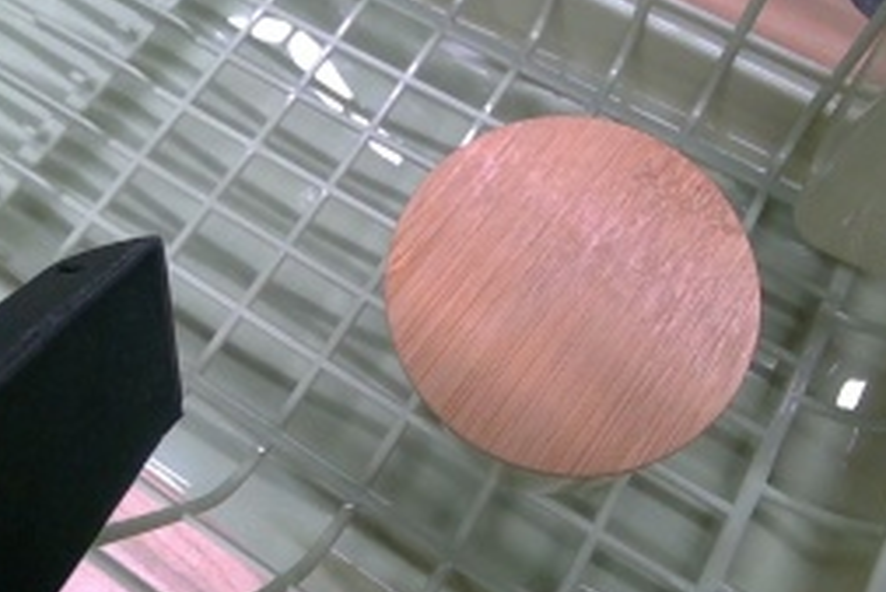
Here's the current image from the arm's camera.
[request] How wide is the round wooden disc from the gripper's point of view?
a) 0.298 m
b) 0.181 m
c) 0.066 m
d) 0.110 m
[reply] c) 0.066 m
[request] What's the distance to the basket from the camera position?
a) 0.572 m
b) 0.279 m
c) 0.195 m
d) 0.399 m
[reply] b) 0.279 m
